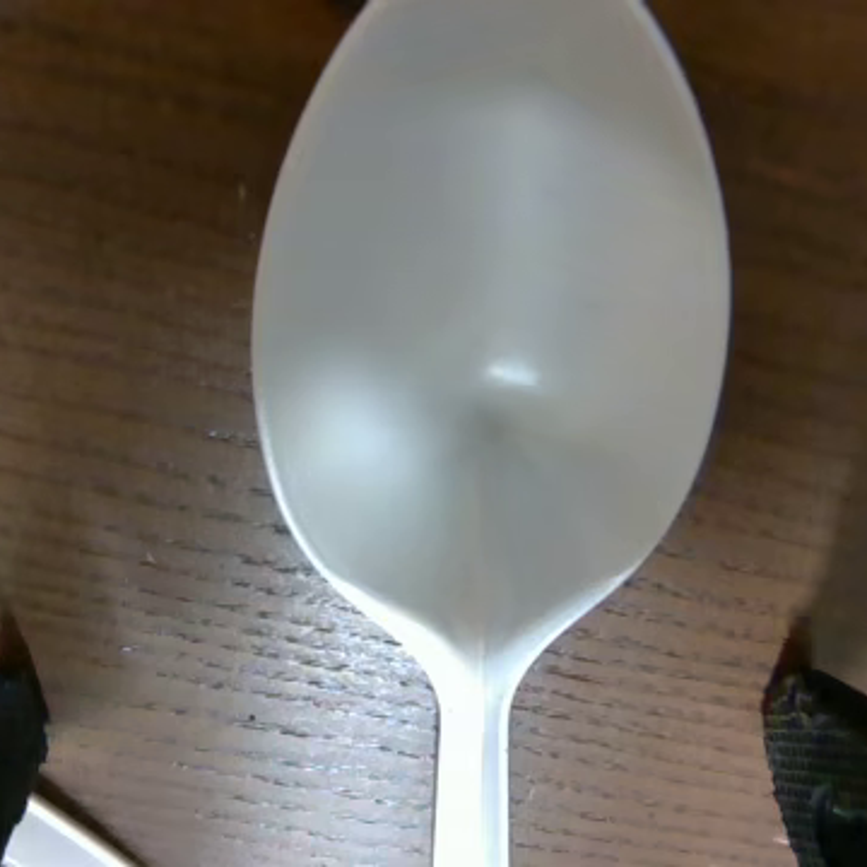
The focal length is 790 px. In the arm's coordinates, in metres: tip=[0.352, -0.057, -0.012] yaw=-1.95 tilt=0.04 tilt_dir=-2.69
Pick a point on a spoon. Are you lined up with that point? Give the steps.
Spoon: at (492, 297)
Where the gripper would land: (386, 711)
Offset right in the image ~ 0.008 m
Offset up in the image ~ 0.054 m
Image right, in the arm's axes = (cos(yaw), sin(yaw)) = (cos(-1.95), sin(-1.95)) = (-0.370, -0.929)
Image up, in the arm's axes = (-sin(yaw), cos(yaw)) = (0.929, -0.370)
Move = offset right * image right + offset up * image up = 0.008 * (-0.370, -0.929) + 0.054 * (0.929, -0.370) = (0.047, -0.027) m
Target = tip + move = (0.352, -0.057) + (0.047, -0.027) = (0.399, -0.084) m
Length of the move = sqrt(0.047**2 + (-0.027)**2) = 0.054 m
Lined up (within 0.02 m)? 0.054 >= 0.02, so no
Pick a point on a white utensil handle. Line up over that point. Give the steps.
White utensil handle: at (475, 706)
Where the gripper would land: (386, 711)
Offset right in the image ~ 0.010 m
Offset up in the image ~ 0.008 m
Image right, in the arm's axes = (cos(yaw), sin(yaw)) = (cos(-1.95), sin(-1.95)) = (-0.370, -0.929)
Image up, in the arm's axes = (-sin(yaw), cos(yaw)) = (0.929, -0.370)
Move = offset right * image right + offset up * image up = 0.010 * (-0.370, -0.929) + 0.008 * (0.929, -0.370) = (0.004, -0.012) m
Target = tip + move = (0.352, -0.057) + (0.004, -0.012) = (0.356, -0.069) m
Length of the move = sqrt(0.004**2 + (-0.012)**2) = 0.013 m
Lined up already (within 0.02 m)? 0.013 < 0.02, so yes
